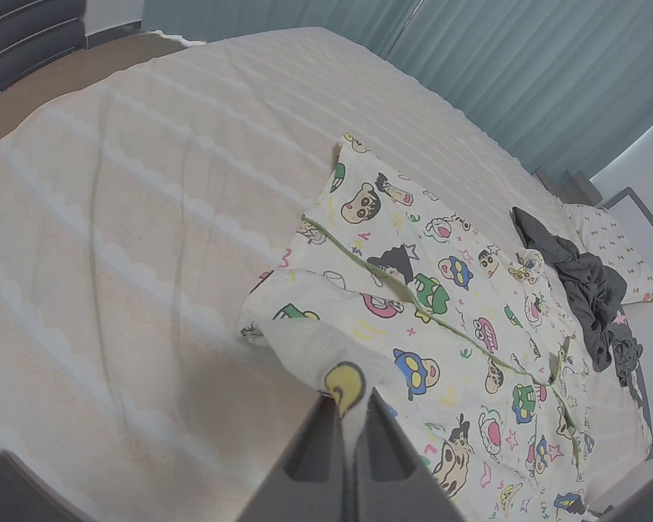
(1) How far into the scene is point (x=565, y=192), counting from the camera? No need to be exact.
Solution: Around 1.28m.
(2) Distance between point (x=407, y=232) and point (x=147, y=340) please
No need to be exact.
Solution: Around 0.27m.
(3) Tell me the distance from the camera to point (x=407, y=232). No need to be exact.
Solution: Around 0.29m.
(4) Need the closer of point (x=233, y=207) and point (x=199, y=126) to the camera.
Solution: Point (x=233, y=207).
